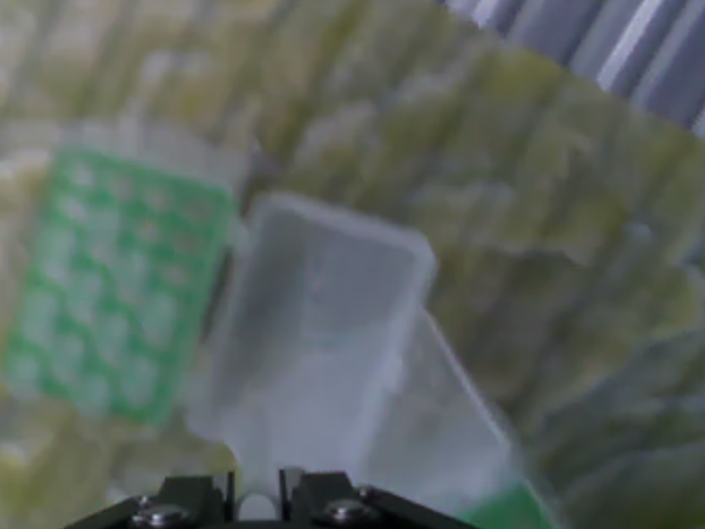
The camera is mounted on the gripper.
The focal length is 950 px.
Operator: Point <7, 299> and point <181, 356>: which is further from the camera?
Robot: point <7, 299>
